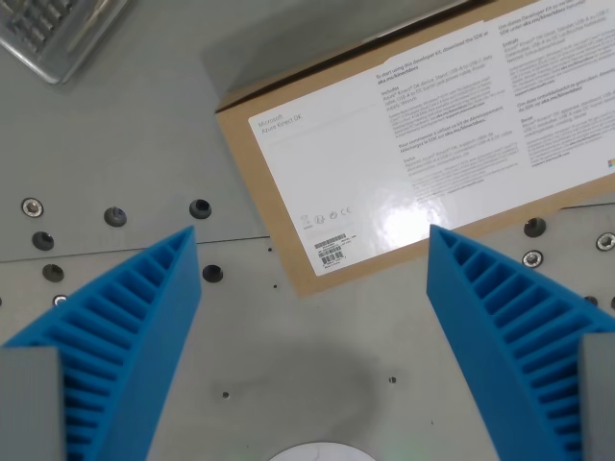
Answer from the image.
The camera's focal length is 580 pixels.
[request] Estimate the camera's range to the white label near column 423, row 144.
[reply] 15.5 inches
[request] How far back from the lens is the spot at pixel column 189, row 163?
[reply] 18.2 inches
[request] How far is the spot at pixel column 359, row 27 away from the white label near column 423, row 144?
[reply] 4.0 inches
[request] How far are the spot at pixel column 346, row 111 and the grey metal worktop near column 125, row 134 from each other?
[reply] 7.1 inches
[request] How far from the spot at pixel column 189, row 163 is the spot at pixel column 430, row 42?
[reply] 8.1 inches
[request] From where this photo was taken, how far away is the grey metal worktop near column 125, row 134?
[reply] 17.7 inches
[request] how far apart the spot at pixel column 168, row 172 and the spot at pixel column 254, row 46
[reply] 4.7 inches
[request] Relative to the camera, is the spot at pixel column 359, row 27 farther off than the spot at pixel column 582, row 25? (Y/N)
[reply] Y
